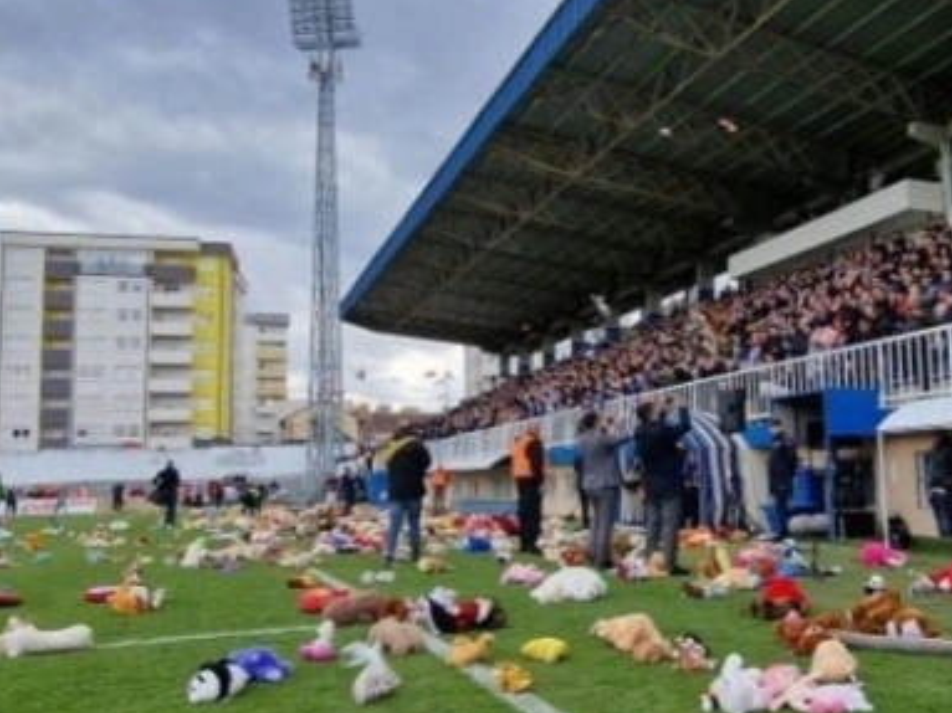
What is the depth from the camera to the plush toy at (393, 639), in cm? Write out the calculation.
Edges: (367, 637), (426, 637)
Physical span parallel to the image plane ~ 37.0 cm
Span in the image = 426 - 367 = 59 px
Focal length ~ 980 px
Distance = focal length * physical span / span in the image = 980 * 37.0 / 59 = 614.6 cm
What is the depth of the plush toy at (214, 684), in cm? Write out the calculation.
Edges: (185, 689), (250, 674)
Physical span parallel to the image plane ~ 33.5 cm
Span in the image = sqrt((250 - 185)**2 + (689 - 674)**2) = 67 px
Distance = focal length * physical span / span in the image = 980 * 33.5 / 67 = 490.0 cm
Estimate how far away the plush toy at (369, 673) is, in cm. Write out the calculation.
Edges: (366, 642), (366, 705)
Physical span parallel to the image plane ~ 31.4 cm
Span in the image = 705 - 642 = 63 px
Distance = focal length * physical span / span in the image = 980 * 31.4 / 63 = 488.4 cm
